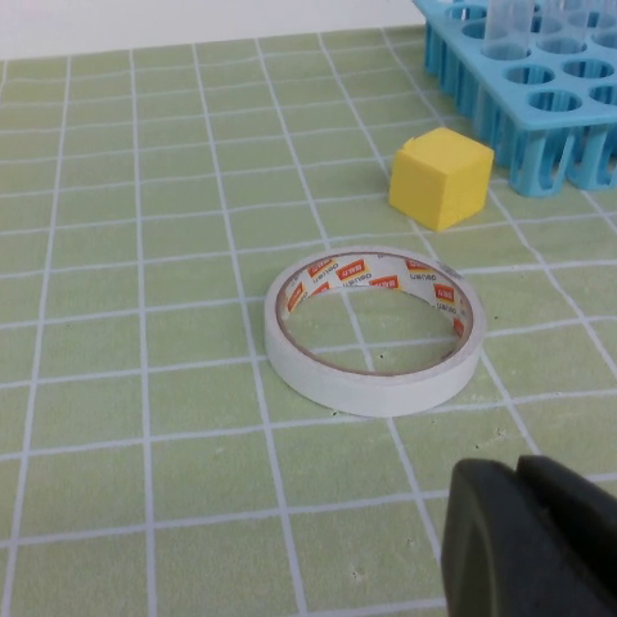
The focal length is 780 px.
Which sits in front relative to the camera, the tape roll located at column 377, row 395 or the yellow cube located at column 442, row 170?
tape roll

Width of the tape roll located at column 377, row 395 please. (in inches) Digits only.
3.5

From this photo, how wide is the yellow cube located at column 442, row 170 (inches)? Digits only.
2.1

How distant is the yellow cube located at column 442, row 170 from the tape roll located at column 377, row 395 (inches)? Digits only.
5.6

